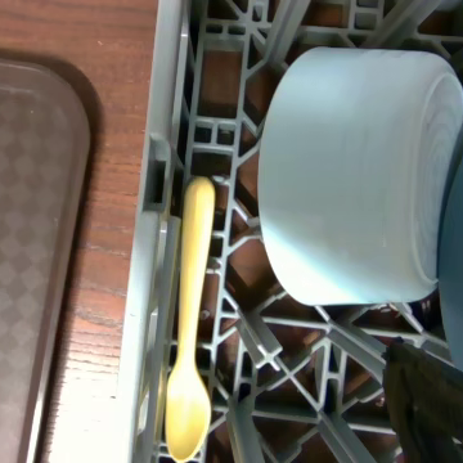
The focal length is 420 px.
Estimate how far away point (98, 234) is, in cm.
26.7
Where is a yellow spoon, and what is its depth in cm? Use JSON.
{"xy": [187, 403], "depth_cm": 23.7}
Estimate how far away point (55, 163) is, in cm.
26.8
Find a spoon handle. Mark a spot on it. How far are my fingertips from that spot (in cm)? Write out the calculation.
Where the fingertips would meet: at (168, 382), depth ≈ 9.5 cm
Spoon handle: at (201, 197), depth ≈ 23.3 cm
Forward = object depth − fingertip depth = 23.3 − 9.5 = 13.8 cm
Right of the fingertips ≈ 1.8 cm
Down from the fingertips ≈ -5.3 cm
Total distance = √(forward² + right² + down²) = √(13.8² + 1.8² + (-5.3)²) = 14.9 cm
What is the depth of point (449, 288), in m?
0.164
